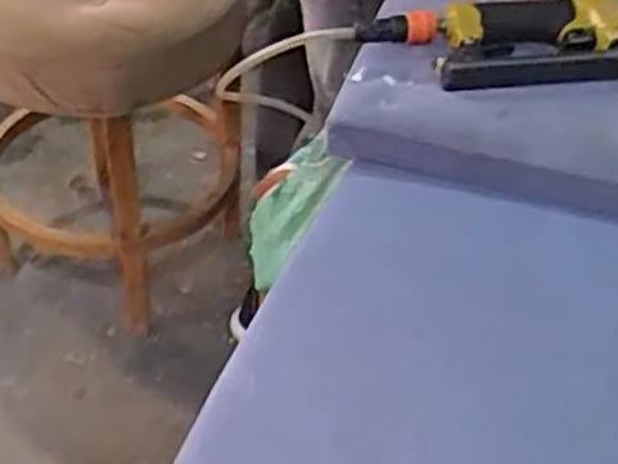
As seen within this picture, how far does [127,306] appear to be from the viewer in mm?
1657

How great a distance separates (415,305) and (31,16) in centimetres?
86.4

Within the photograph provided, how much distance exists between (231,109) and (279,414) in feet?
4.179

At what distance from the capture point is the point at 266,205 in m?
1.105

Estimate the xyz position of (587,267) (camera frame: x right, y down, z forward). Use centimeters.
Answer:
(21.1, 2.7, 71.4)

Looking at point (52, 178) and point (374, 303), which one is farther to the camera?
point (52, 178)

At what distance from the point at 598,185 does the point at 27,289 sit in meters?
1.215

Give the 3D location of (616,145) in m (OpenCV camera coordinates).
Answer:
(0.248, -0.069, 0.768)

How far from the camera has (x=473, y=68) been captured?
0.817 meters

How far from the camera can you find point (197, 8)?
1.340 m

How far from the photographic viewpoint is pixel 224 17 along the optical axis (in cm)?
130.5

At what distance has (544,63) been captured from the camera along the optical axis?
0.830 meters

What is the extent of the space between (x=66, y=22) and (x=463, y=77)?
2.220ft

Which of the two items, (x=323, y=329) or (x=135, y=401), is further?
(x=135, y=401)

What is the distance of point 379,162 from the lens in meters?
0.817

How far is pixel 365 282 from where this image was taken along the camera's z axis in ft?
2.231

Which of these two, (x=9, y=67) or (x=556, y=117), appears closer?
(x=556, y=117)

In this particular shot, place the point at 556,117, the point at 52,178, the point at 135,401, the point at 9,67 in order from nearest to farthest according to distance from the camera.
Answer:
the point at 556,117
the point at 9,67
the point at 135,401
the point at 52,178

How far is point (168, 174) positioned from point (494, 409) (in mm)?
1376

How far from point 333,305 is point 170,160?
4.751 ft

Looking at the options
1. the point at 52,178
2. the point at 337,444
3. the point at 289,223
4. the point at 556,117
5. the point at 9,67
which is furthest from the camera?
the point at 52,178

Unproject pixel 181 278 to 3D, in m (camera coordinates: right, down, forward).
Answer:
(-0.234, 0.085, 1.730)

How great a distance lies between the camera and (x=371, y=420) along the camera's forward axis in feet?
2.004
